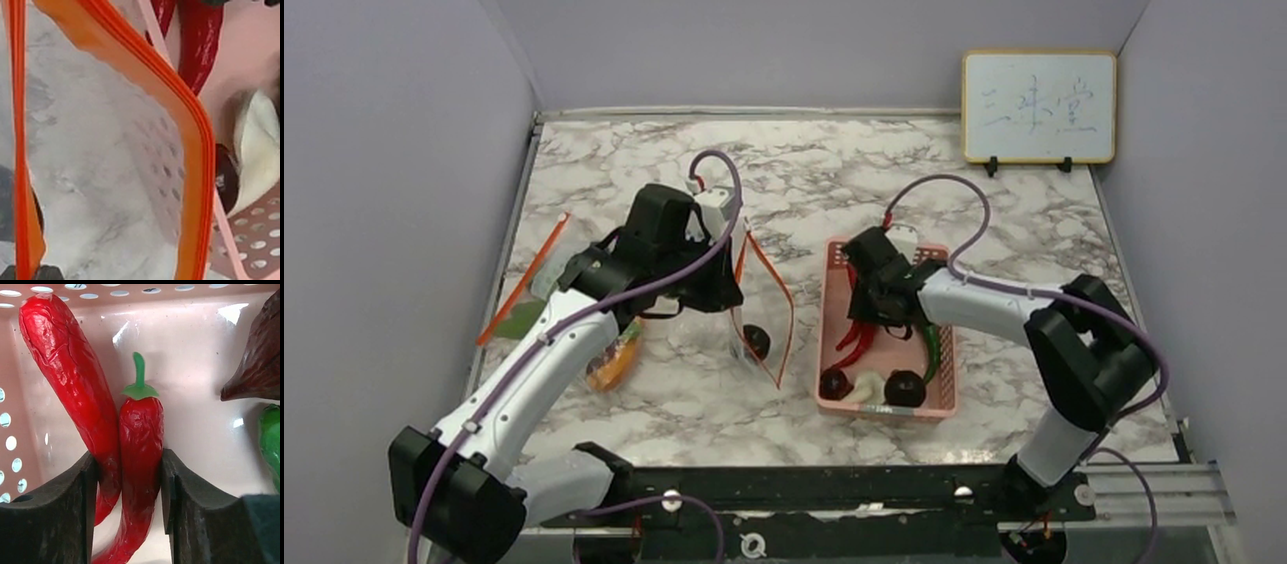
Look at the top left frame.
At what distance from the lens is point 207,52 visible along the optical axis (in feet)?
1.169

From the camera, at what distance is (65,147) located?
333 millimetres

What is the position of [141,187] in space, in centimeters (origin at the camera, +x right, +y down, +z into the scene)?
(0.0, 3.0, 36.0)

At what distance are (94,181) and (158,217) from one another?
5.1cm

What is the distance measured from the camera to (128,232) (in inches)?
14.02

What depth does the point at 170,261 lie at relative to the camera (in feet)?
1.223

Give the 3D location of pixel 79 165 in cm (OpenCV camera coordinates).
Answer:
(-3.6, 1.6, 33.8)

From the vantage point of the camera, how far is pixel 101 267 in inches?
13.69

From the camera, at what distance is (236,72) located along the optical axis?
38.8cm

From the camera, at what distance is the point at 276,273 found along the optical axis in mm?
306

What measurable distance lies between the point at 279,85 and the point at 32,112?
6.97 inches

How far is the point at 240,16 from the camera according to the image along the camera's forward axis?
1.271 feet

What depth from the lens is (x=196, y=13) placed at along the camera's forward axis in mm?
351

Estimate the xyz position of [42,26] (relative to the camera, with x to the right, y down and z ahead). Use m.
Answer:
(-0.056, -0.064, 0.324)
